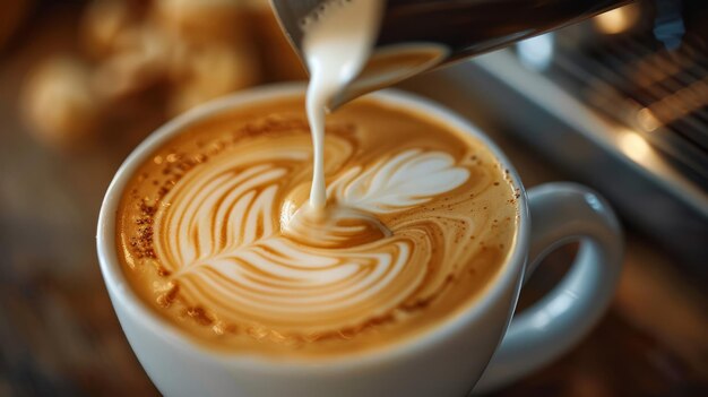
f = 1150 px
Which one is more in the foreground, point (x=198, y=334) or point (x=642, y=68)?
point (x=198, y=334)
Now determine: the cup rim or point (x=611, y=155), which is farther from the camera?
point (x=611, y=155)
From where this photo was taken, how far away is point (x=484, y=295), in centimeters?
24.6 cm
